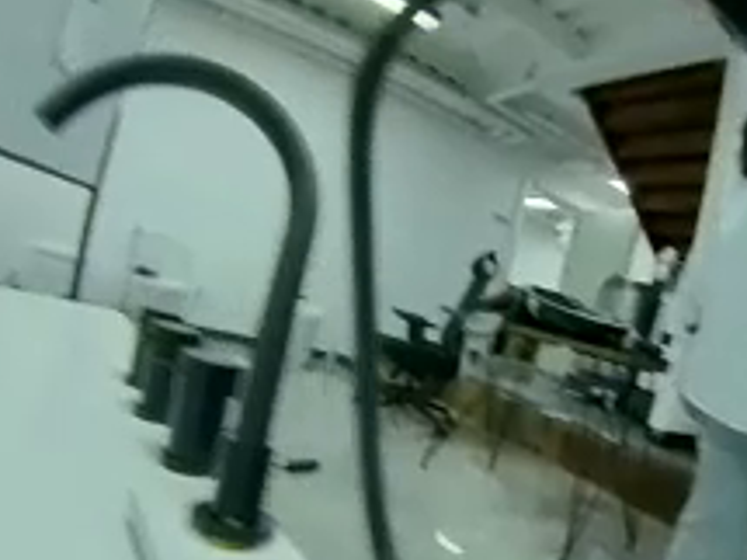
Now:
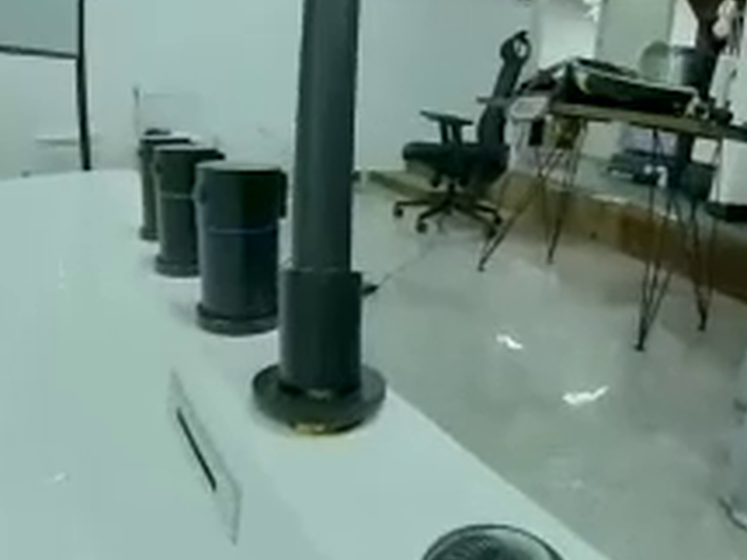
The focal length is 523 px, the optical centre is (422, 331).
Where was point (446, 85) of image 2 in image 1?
[421, 287]
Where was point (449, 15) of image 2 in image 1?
[439, 222]
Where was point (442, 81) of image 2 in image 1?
[419, 282]
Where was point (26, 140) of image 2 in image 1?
[24, 244]
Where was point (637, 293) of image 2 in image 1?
[568, 508]
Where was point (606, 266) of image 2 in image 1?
[544, 479]
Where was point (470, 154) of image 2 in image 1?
[430, 354]
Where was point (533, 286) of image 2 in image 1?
[472, 489]
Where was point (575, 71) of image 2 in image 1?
[527, 297]
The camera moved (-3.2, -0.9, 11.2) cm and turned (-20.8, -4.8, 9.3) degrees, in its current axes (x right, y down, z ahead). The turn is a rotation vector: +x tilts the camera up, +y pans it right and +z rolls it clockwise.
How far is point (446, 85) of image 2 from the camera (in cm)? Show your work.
In image 1: (421, 287)
Lens distortion: too large to triangulate
Depth ≈ 416.2 cm
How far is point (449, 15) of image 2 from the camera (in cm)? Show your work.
In image 1: (439, 222)
Lens distortion: too large to triangulate
Depth ≈ 391.4 cm
